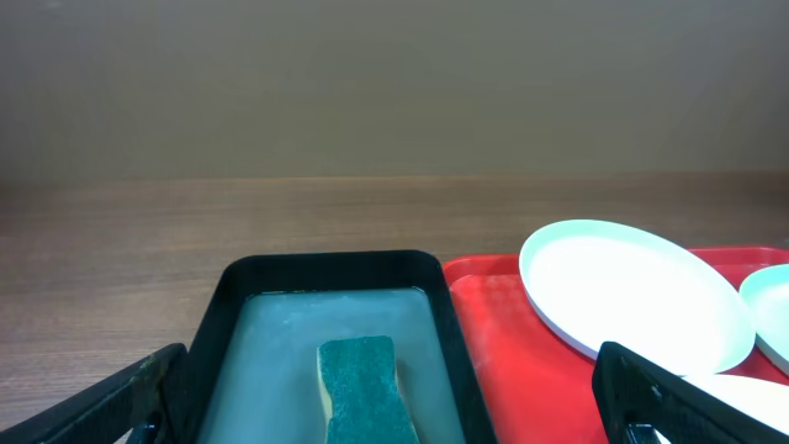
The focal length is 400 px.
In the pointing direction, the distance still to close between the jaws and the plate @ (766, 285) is 235 mm.
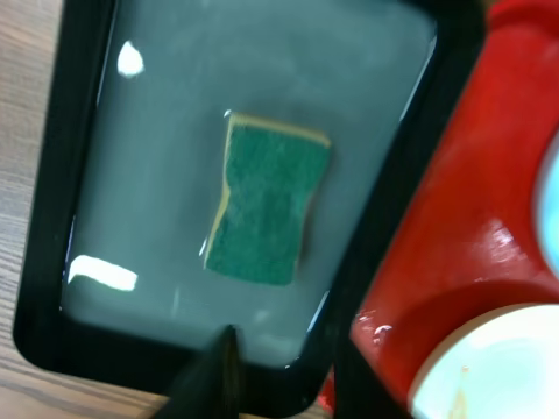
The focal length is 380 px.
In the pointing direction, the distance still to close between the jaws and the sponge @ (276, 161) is 120 mm.
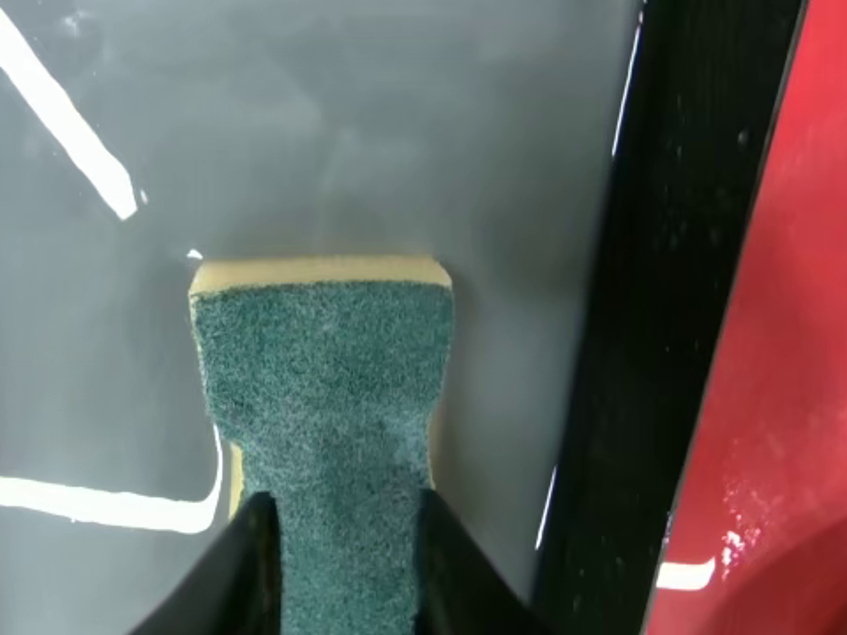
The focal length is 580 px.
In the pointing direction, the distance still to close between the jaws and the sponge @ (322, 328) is 31 mm.
